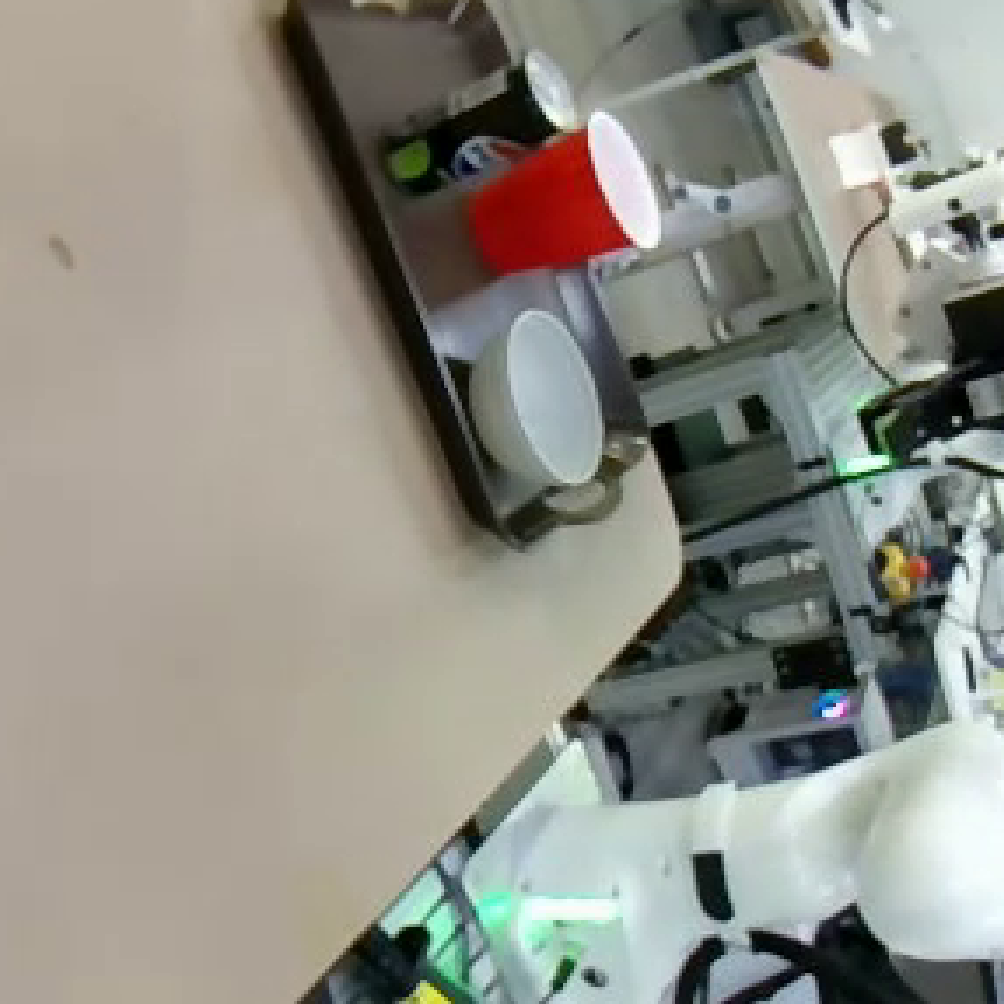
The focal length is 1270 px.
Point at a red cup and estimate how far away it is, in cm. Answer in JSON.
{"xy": [575, 201], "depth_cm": 80.2}
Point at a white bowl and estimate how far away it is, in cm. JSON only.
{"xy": [533, 400], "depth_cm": 86.1}
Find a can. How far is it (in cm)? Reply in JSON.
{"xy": [512, 110], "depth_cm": 76.1}
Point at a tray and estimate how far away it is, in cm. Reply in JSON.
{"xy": [379, 40], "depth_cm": 79.8}
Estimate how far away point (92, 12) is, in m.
0.653
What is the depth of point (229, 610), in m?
0.675
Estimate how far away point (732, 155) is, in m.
3.354
